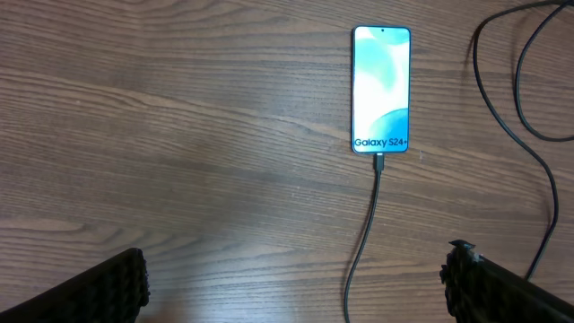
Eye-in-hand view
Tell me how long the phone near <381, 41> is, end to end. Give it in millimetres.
157 millimeters

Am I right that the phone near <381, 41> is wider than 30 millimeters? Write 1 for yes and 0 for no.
1

